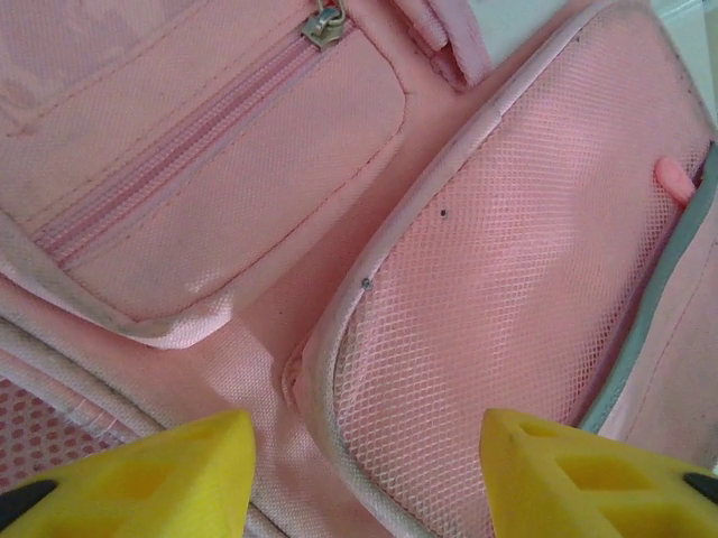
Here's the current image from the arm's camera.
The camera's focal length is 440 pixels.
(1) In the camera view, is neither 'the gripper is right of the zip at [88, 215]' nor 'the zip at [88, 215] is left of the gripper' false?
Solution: yes
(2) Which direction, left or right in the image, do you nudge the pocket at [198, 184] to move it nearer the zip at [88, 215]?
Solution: left
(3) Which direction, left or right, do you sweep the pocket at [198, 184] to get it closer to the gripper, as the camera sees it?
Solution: right
